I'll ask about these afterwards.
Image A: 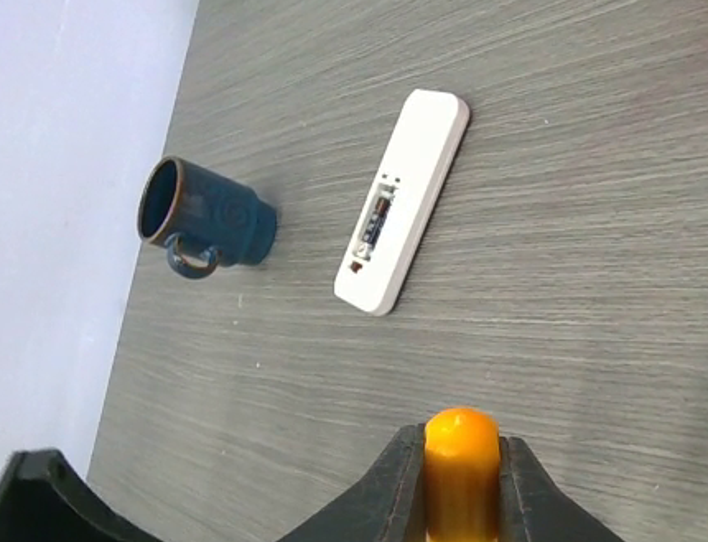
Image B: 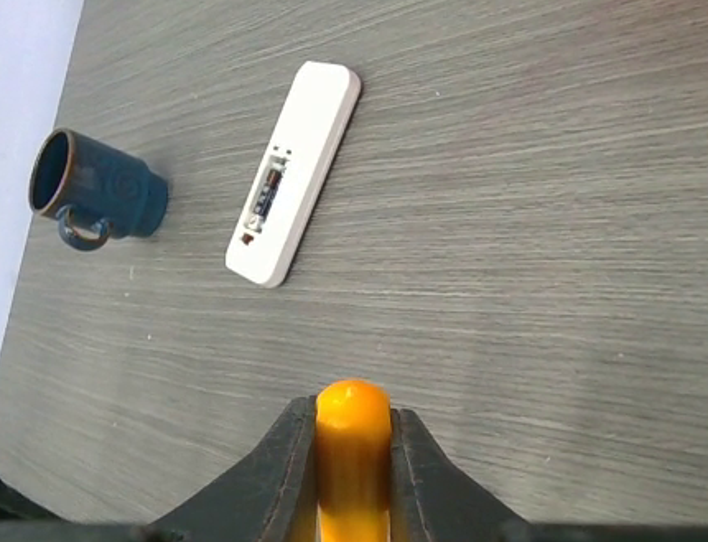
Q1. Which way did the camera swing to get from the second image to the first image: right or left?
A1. Left.

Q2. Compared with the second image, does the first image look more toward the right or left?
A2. Left.

